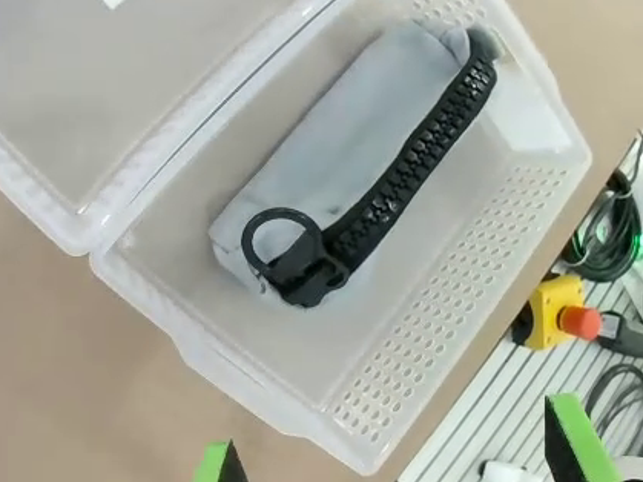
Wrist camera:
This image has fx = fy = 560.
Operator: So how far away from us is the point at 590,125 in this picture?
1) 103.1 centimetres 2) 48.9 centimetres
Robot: 2
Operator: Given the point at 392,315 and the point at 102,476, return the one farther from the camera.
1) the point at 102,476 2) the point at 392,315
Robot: 2
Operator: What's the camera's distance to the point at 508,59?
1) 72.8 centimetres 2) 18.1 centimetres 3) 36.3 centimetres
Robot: 3
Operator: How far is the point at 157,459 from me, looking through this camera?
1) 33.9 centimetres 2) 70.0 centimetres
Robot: 1
